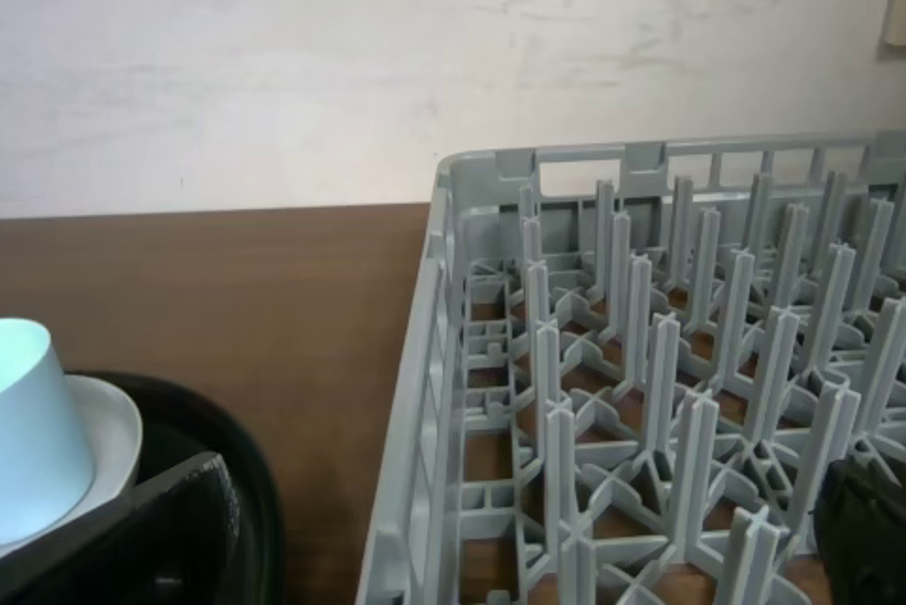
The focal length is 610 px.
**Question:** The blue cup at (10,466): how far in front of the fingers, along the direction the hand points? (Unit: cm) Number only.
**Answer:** 12.5

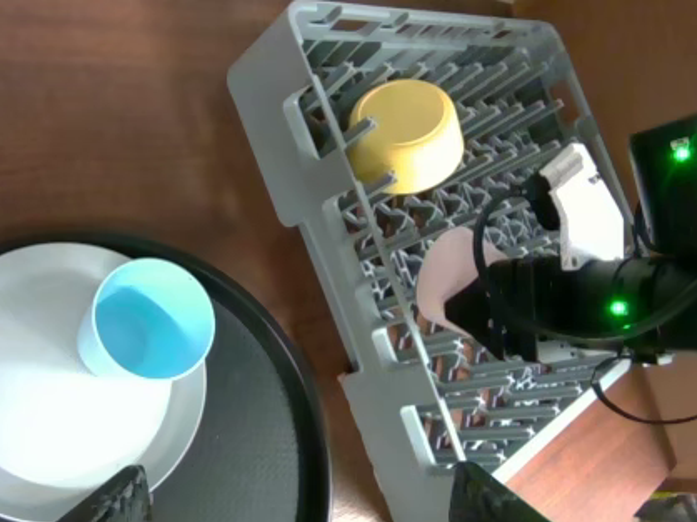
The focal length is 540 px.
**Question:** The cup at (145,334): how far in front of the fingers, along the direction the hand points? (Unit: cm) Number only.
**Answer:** 27.8

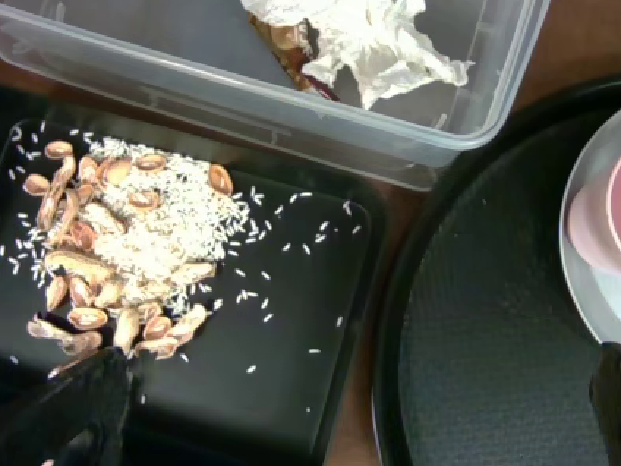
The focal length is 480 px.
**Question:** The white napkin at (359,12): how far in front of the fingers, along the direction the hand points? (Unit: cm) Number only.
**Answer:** 21.9

